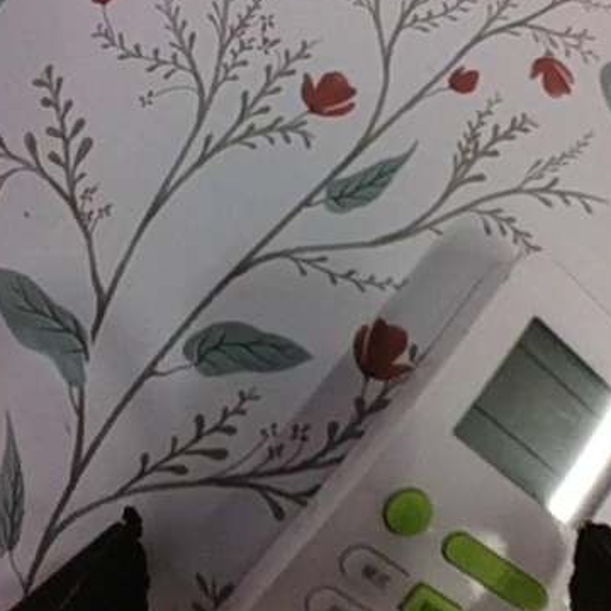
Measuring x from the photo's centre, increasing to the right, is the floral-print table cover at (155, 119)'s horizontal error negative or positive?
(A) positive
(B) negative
(B)
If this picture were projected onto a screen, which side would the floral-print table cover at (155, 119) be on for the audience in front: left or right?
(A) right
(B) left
(B)
